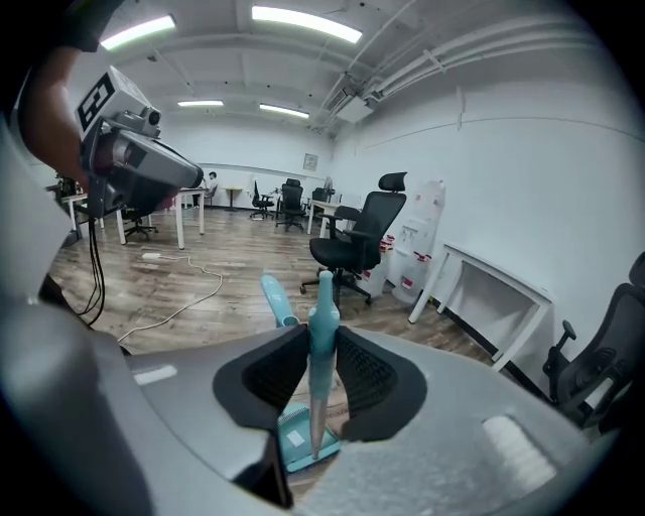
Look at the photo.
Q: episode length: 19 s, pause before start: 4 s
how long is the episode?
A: 19 s
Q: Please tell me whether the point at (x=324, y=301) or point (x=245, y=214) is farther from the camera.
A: point (x=245, y=214)
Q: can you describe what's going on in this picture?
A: a gripper is holding a teal-handled item in a big white room with a wood-look floor. there are black office chairs and white tables around, and a cable runs across the floor. someone is sitting way in the back, and an arm with a chunky grey device shows on the left.
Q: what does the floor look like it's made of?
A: wood or wood-look planks
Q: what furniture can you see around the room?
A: office chairs and white tables
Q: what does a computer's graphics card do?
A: it handles the work of drawing images and video for the screen.
